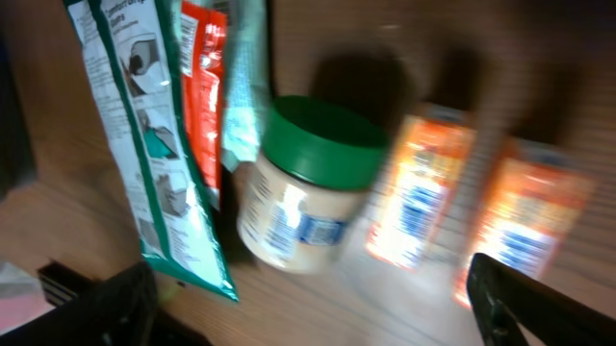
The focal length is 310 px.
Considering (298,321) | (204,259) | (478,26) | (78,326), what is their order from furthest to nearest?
(298,321)
(204,259)
(478,26)
(78,326)

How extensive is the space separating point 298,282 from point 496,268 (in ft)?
0.642

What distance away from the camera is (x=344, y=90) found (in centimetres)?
19.1

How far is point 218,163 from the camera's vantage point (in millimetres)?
221

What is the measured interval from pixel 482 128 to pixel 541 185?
0.055 metres

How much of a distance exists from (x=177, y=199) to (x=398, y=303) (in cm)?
18.0

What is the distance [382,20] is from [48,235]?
515 millimetres

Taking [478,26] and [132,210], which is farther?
[132,210]

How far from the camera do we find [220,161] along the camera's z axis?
0.739ft

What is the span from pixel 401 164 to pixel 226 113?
0.121 meters

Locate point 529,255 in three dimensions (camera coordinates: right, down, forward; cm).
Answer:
(9.2, 3.4, 12.7)

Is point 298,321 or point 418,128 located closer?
point 418,128

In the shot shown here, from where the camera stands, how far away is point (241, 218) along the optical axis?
18.3 centimetres

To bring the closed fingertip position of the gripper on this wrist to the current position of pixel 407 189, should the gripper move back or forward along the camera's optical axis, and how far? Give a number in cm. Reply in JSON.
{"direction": "forward", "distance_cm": 4.4}

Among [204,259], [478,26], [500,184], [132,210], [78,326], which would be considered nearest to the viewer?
[78,326]

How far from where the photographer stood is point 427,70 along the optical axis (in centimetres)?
16.8

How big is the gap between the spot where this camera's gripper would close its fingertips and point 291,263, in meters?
0.074

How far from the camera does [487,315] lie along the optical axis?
0.081 m

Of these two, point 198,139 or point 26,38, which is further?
point 26,38

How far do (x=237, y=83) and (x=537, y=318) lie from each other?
0.593 ft

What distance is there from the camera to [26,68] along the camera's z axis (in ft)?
1.079

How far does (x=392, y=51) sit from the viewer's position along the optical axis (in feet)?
0.565

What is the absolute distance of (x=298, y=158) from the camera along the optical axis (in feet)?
0.466

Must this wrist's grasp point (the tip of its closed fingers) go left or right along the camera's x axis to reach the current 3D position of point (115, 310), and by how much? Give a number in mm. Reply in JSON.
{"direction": "left", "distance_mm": 44}

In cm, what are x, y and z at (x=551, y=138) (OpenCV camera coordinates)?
(12.2, -1.6, 15.3)

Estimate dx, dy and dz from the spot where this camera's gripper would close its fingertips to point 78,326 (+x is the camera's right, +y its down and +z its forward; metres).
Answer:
(-0.046, -0.003, -0.032)

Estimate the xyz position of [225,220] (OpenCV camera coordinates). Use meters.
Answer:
(-0.069, 0.043, 0.271)
